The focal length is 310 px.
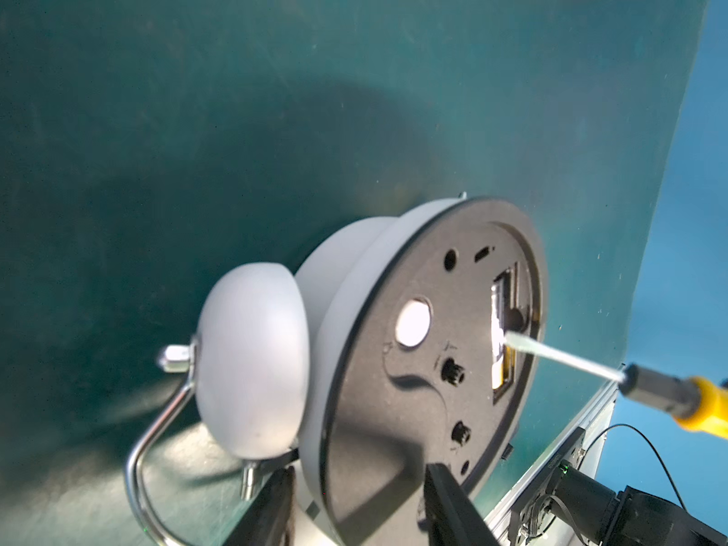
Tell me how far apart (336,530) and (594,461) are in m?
0.786

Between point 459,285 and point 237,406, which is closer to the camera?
point 237,406

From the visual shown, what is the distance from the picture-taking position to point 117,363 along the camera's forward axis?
84mm

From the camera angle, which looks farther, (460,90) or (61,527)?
(460,90)

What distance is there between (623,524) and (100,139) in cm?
53.1

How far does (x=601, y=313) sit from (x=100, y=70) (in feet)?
1.620

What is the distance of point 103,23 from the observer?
73 millimetres

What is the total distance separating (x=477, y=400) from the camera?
0.113 metres

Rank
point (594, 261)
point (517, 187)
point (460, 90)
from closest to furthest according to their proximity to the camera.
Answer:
point (460, 90) → point (517, 187) → point (594, 261)

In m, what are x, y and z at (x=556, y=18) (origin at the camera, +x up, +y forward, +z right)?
(0.138, 0.187, 0.112)

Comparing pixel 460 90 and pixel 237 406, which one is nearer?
pixel 237 406

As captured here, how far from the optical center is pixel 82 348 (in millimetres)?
79

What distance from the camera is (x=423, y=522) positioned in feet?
0.326

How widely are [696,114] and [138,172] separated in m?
0.612

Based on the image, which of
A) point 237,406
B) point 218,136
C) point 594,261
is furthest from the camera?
point 594,261

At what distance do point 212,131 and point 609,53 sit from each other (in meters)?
0.301

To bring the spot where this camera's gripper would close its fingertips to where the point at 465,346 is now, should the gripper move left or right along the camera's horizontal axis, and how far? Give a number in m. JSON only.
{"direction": "right", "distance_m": 0.034}

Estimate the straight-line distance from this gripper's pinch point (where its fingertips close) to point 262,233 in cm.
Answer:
7.7

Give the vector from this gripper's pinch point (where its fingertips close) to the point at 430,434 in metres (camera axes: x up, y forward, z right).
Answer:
(0.009, 0.002, 0.021)

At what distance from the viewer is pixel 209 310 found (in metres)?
0.074

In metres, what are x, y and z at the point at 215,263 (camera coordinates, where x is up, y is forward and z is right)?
(0.002, 0.096, -0.047)

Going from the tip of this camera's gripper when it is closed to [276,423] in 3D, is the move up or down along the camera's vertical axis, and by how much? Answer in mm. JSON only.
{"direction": "up", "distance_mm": 24}

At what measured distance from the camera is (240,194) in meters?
0.097

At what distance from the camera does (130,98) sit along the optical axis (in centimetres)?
7.8

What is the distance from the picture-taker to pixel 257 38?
0.093m

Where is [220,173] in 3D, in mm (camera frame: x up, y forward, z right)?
(27, 92, -43)

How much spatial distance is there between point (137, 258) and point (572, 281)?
0.342 m
